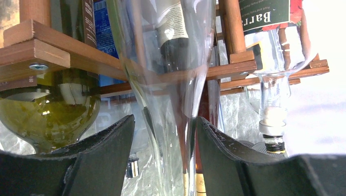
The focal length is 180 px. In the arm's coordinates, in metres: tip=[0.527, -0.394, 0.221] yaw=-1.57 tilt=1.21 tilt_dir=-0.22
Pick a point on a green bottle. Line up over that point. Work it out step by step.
Green bottle: at (49, 114)
Where the gripper would land: (165, 119)
Error right in the image ≈ -0.085 m
Error up in the image ≈ 0.000 m
Image right, in the arm's axes = (cos(yaw), sin(yaw)) = (cos(-1.57), sin(-1.57)) = (0.001, -1.000)
Image up, in the arm's axes = (-sin(yaw), cos(yaw)) = (1.000, 0.001)
Move = error right × image right + error up × image up = -0.085 × (0.001, -1.000) + 0.000 × (1.000, 0.001) = (0.000, 0.085) m
New position = tip + move = (0.527, -0.394) + (0.000, 0.085) = (0.527, -0.309) m
Distance to move = √(0.000² + 0.085²) = 0.085 m
Lined up before the move (within 0.02 m)? 0.085 ≥ 0.02, so no
